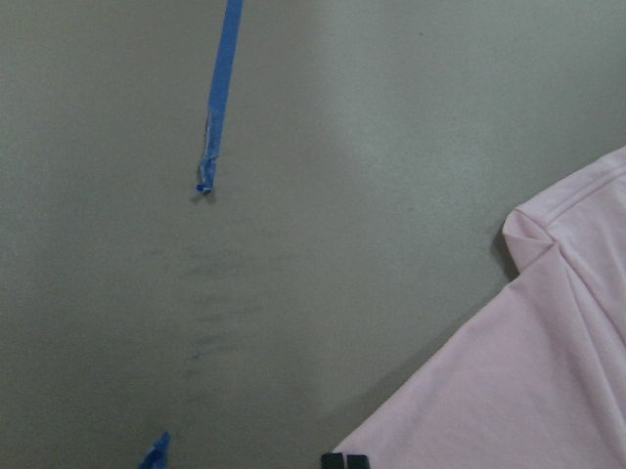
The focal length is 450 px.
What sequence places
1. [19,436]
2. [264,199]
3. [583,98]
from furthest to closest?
[583,98], [264,199], [19,436]

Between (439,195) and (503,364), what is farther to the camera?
(439,195)

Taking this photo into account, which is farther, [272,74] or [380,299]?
[272,74]

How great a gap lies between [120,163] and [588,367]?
23.9 centimetres

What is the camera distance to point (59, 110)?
9.25 inches

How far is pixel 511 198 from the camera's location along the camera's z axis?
243mm

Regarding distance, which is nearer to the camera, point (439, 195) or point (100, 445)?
point (100, 445)

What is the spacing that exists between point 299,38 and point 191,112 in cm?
8.8

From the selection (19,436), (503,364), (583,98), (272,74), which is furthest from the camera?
(583,98)

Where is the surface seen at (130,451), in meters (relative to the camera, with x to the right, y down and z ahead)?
(-0.068, 0.080, 0.169)

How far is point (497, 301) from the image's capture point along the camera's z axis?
8.38 inches

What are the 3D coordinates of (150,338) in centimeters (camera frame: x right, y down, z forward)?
(-6.8, 4.2, 18.8)

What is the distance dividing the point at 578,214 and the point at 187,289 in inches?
8.05

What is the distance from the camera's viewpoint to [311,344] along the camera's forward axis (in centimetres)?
19.5

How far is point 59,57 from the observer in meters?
0.252

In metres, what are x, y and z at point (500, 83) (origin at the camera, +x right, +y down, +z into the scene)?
(0.116, -0.096, 0.283)

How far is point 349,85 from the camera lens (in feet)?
0.877

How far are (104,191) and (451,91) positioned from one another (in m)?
0.203

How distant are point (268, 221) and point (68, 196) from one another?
0.094 meters

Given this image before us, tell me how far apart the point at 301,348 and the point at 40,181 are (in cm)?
14.6

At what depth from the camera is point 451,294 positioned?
8.41 inches

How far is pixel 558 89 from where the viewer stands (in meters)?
0.287

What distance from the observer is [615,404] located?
0.198 m
